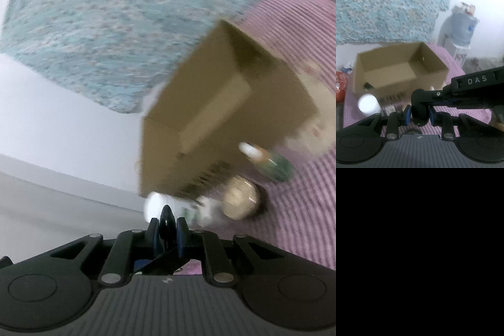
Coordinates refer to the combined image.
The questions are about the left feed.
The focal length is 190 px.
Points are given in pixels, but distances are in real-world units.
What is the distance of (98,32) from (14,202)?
1043mm

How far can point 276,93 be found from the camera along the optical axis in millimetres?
184

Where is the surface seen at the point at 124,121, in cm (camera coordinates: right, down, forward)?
(-26.5, -28.6, 113.6)

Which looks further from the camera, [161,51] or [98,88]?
[98,88]

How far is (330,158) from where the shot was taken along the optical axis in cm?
16.7

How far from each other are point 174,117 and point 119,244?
0.416 metres

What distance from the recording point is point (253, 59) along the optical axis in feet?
1.046

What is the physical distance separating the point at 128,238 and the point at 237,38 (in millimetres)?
384

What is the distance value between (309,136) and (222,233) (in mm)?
194

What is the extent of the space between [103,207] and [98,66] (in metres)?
0.846

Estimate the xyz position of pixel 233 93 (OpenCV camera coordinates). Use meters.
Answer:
(0.129, -0.148, 0.352)

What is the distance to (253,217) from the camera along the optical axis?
9.64 inches

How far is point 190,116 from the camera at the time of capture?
1.509 ft

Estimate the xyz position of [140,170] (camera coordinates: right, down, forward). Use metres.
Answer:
(-0.050, 0.004, 0.357)

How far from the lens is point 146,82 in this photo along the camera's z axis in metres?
1.028

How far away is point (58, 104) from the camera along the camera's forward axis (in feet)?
3.042

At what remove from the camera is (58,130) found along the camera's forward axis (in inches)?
34.12

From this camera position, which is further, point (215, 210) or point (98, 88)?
point (98, 88)

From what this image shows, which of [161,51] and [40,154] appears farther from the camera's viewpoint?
[161,51]

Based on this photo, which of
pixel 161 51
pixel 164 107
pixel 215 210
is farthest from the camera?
pixel 161 51

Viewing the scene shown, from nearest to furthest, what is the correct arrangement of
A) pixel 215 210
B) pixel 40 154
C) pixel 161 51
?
pixel 215 210 < pixel 40 154 < pixel 161 51

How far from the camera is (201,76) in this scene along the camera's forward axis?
373 millimetres

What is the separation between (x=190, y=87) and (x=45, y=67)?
3.242 feet
